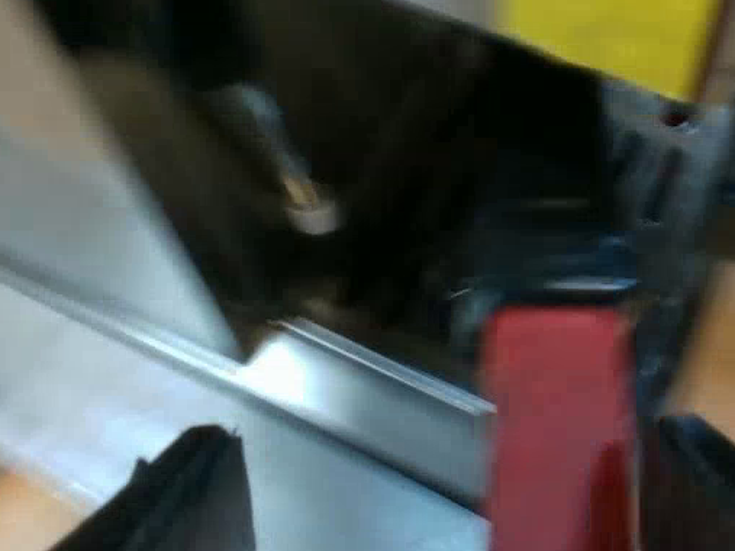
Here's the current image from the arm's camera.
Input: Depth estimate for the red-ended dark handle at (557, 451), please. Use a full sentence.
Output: Looking through the camera, the red-ended dark handle at (557, 451) is about 123 millimetres away.
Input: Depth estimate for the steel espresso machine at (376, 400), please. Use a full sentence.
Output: Looking through the camera, the steel espresso machine at (376, 400) is about 271 millimetres away.
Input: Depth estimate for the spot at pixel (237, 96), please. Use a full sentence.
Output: Looking through the camera, the spot at pixel (237, 96) is about 218 millimetres away.
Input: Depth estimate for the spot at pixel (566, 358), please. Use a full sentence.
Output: Looking through the camera, the spot at pixel (566, 358) is about 128 millimetres away.
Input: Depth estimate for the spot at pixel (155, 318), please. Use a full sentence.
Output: Looking through the camera, the spot at pixel (155, 318) is about 281 millimetres away.
